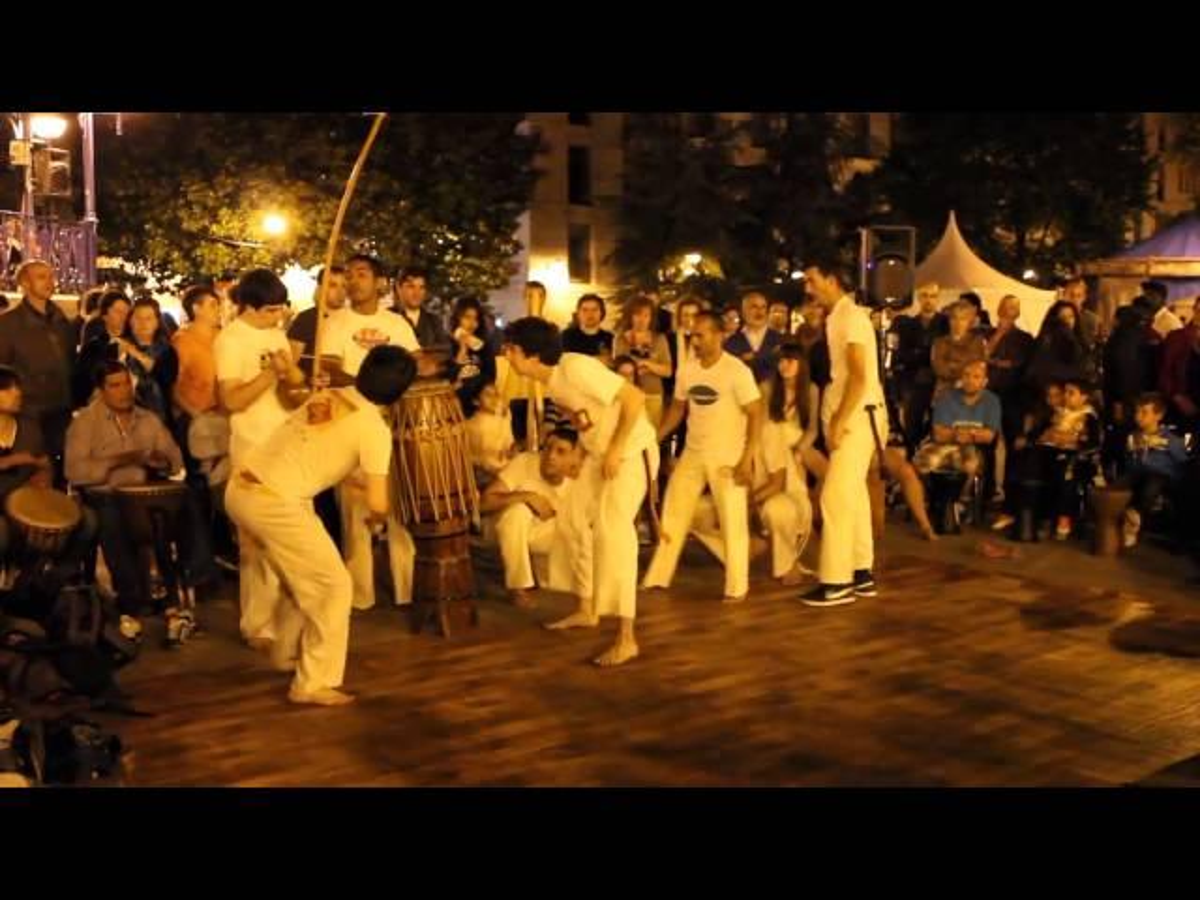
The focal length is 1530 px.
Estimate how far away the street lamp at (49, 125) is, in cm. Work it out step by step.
Edge pixels: (29, 127), (68, 127)
Physical span ~ 40.1 cm
Span in the image = 68 - 29 = 39 px
Depth = focal length * physical span / span in the image = 1530 * 40.1 / 39 = 1573.2 cm
